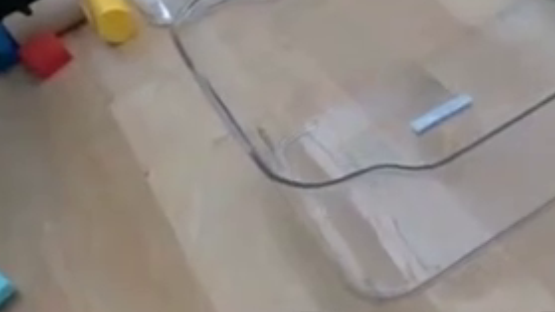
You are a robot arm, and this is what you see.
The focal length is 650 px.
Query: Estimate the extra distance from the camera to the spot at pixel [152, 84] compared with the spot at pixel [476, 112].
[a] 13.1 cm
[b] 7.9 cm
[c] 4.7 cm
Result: [a] 13.1 cm
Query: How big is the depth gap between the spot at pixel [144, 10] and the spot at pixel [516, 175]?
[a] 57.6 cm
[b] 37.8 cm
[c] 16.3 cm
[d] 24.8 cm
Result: [d] 24.8 cm
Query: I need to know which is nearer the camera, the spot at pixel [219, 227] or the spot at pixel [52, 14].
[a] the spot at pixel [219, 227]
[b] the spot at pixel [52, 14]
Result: [a] the spot at pixel [219, 227]
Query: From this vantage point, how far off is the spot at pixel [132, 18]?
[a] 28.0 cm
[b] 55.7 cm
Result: [b] 55.7 cm
